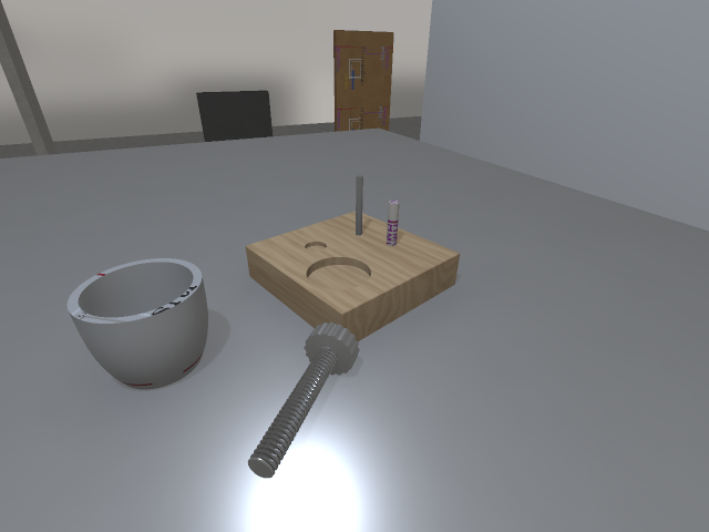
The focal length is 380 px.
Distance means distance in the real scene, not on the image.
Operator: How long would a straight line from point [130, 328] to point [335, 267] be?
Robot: 13.7 cm
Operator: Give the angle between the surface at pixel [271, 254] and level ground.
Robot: 0°
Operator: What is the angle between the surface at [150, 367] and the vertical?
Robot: 11°
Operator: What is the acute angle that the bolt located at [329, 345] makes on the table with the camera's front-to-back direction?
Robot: 19°
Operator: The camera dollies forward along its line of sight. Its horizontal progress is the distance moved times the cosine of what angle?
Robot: 29°
